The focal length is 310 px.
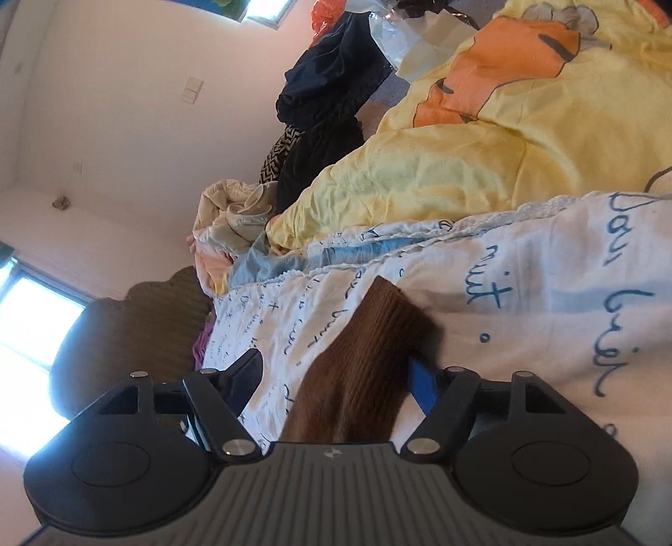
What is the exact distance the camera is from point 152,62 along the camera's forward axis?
1.368 metres

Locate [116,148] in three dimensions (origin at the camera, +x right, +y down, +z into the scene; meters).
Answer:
(-1.500, -0.932, 1.672)

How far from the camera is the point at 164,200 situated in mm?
1977

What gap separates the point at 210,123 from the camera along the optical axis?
5.575 feet

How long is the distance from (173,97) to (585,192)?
2142 millimetres

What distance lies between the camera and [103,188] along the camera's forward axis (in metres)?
1.832

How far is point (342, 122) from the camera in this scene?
0.497 metres

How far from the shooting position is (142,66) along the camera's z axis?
1.368 m

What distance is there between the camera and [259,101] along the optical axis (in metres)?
1.655

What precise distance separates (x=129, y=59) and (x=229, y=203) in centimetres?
164.9

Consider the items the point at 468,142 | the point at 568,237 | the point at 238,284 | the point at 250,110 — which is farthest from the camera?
the point at 250,110

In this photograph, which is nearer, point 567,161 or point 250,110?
point 567,161

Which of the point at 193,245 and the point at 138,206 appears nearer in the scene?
the point at 193,245

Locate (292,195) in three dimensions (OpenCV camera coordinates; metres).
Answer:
(-0.066, -0.148, 0.520)

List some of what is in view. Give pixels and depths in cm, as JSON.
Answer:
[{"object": "yellow quilt", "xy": [483, 160], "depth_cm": 14.9}]

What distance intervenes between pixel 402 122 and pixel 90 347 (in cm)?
174.6

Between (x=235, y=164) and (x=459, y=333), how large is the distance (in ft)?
6.696

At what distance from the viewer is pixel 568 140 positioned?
0.110m
